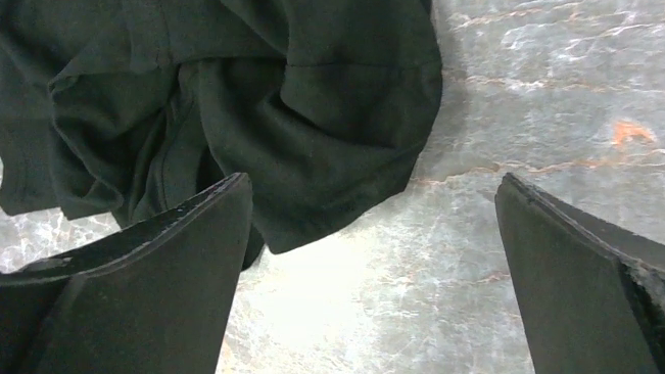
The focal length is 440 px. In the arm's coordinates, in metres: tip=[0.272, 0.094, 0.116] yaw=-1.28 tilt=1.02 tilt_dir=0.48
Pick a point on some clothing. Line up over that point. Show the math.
Clothing: at (189, 22)
Going straight down, the gripper lands at: (431, 179)
Error right in the picture ≈ -0.116 m
Error up in the picture ≈ 0.083 m
Picture right, in the arm's axes = (cos(yaw), sin(yaw)) = (cos(-1.28), sin(-1.28)) = (0.287, -0.958)
Picture up, in the arm's axes = (-sin(yaw), cos(yaw)) = (0.958, 0.287)
Move = error right * picture right + error up * picture up = -0.116 * (0.287, -0.958) + 0.083 * (0.958, 0.287) = (0.046, 0.135) m
Target = tip + move = (0.272, 0.094) + (0.046, 0.135) = (0.318, 0.229) m
Length of the move = sqrt(0.046^2 + 0.135^2) = 0.143 m
Already lined up (within 0.02 m)? 0.143 >= 0.02, so no
